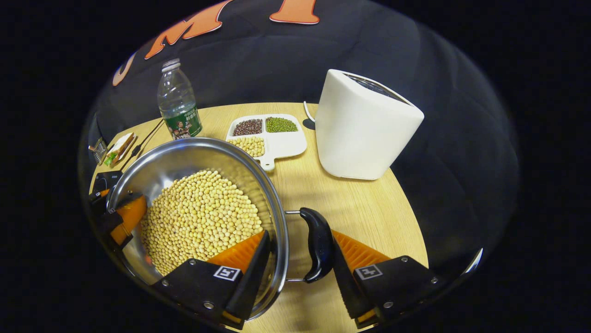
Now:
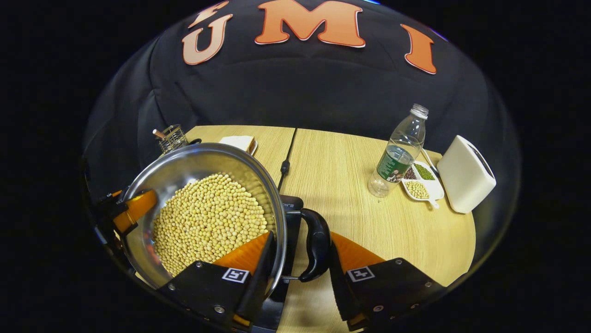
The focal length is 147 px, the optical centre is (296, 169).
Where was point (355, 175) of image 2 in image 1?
hidden
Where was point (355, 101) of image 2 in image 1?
[220, 78]
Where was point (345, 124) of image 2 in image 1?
[219, 100]
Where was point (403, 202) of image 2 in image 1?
hidden
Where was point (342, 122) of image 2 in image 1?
[217, 100]
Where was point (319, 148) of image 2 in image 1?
hidden
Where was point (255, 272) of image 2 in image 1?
on the gripper
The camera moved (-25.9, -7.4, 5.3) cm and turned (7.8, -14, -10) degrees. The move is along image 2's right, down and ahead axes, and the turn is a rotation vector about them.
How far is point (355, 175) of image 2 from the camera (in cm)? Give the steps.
Match in image 1: hidden, so can't triangulate
Depth by eye ≈ 27.8 cm
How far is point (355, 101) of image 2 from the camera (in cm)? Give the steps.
Match in image 1: (220, 78)
Lens distortion: too large to triangulate
Depth by eye ≈ 35.6 cm
